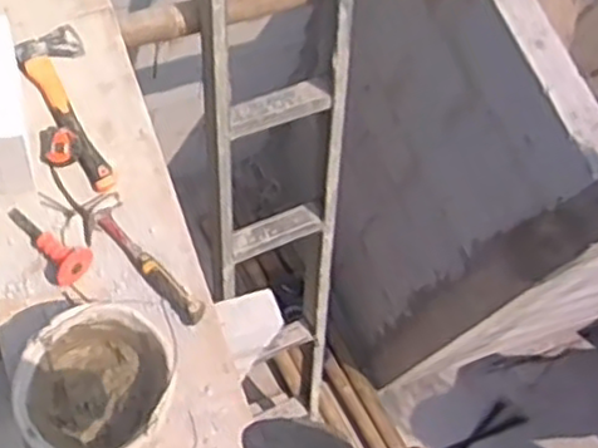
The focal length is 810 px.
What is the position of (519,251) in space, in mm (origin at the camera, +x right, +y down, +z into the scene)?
(526, 71, 2137)

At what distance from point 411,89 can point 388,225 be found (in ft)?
1.564

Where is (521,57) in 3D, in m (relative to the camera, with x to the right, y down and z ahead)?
(0.477, -0.366, 1.943)

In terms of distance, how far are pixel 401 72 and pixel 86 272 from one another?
4.369 ft

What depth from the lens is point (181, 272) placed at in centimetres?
140.9

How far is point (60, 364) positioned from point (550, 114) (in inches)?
46.78

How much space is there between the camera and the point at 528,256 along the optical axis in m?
2.114

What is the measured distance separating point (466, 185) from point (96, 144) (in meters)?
1.090

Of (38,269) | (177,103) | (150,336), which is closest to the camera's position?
(150,336)

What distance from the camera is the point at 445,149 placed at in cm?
225.4

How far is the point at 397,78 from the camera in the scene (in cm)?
246.0

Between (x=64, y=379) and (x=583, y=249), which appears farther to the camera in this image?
(x=583, y=249)

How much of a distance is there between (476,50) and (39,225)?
3.907 ft

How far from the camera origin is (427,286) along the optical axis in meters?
2.611

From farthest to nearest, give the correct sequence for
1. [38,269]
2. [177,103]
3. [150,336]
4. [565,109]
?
[177,103] → [565,109] → [38,269] → [150,336]

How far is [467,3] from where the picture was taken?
80.94 inches

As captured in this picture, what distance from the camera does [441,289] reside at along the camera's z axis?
2555 mm

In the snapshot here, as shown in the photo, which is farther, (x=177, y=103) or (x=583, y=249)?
(x=177, y=103)

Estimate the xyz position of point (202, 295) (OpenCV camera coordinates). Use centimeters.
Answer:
(-16.7, 12.4, 139.8)

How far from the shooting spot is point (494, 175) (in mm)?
2097

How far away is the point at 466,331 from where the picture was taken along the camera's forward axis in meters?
2.568

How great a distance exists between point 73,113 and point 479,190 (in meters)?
1.107

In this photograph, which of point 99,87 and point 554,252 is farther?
point 554,252
